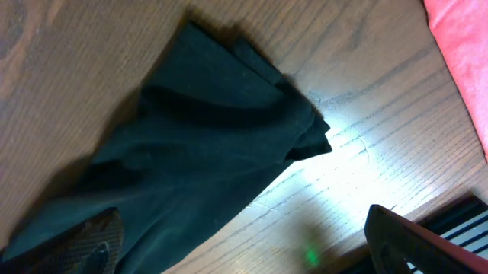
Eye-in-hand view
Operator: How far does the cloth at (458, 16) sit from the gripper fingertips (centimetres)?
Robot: 21.4
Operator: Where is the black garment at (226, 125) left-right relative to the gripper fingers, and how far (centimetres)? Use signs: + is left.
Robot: 1.3
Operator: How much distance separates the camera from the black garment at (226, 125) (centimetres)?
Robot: 20.3
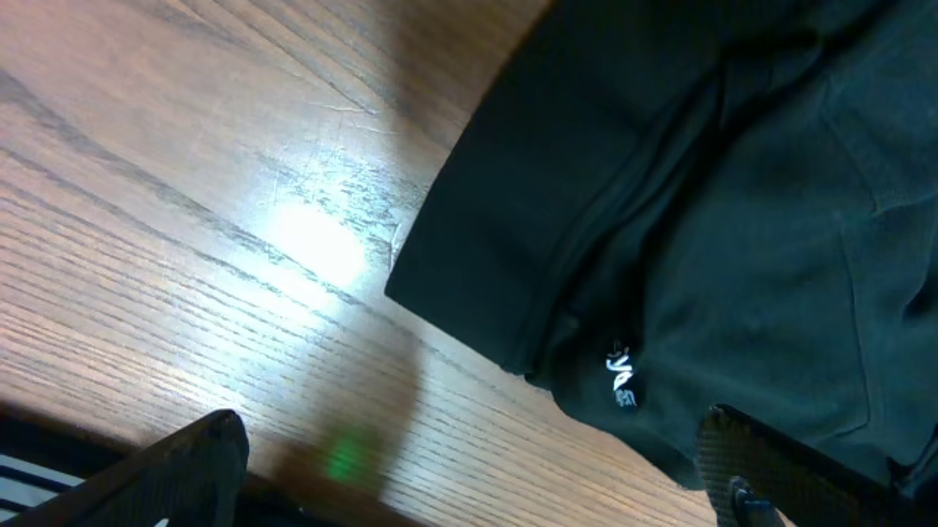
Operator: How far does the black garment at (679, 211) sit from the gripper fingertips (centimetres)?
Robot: 13.6
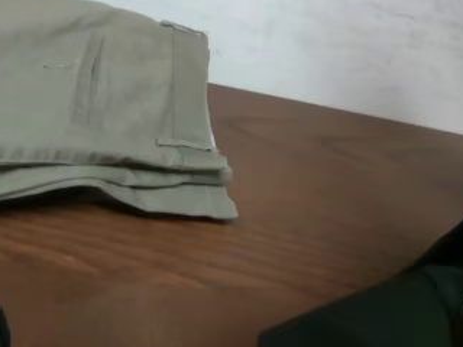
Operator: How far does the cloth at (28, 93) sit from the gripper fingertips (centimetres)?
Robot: 31.2
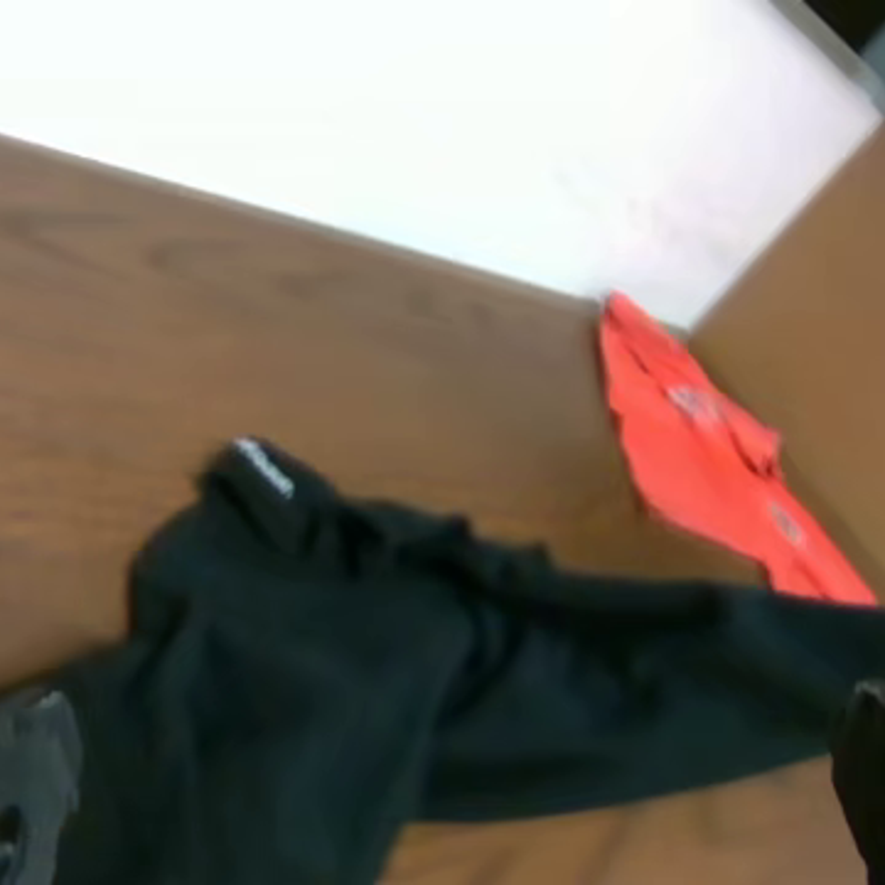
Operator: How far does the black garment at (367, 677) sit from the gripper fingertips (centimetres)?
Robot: 30.5
